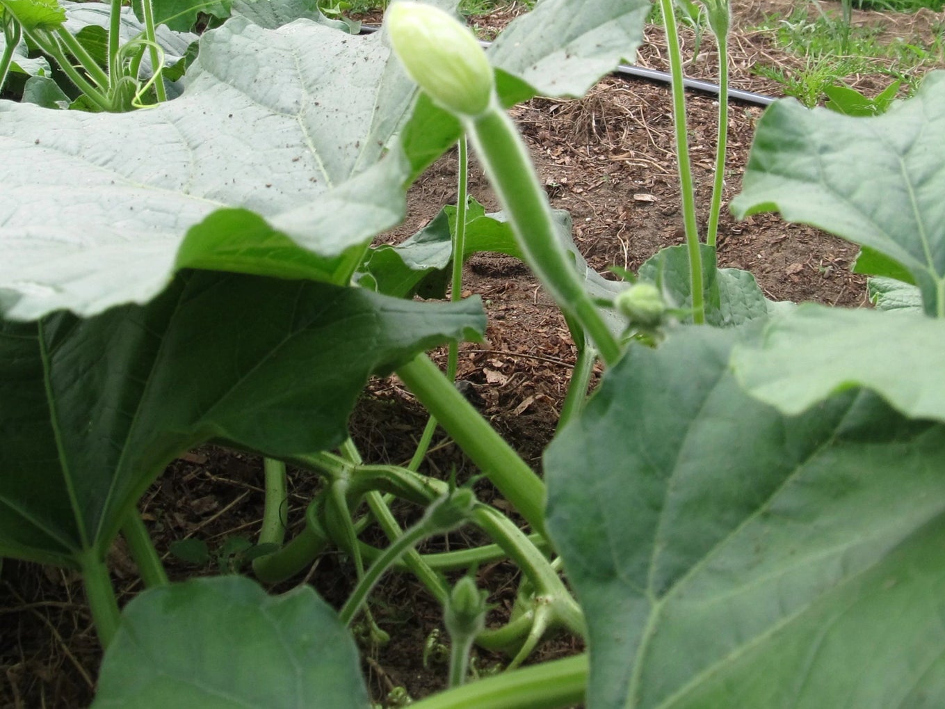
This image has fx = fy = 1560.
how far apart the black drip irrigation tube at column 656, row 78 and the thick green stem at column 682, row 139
86.8 cm.
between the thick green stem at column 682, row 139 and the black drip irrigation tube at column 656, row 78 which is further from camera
The black drip irrigation tube.
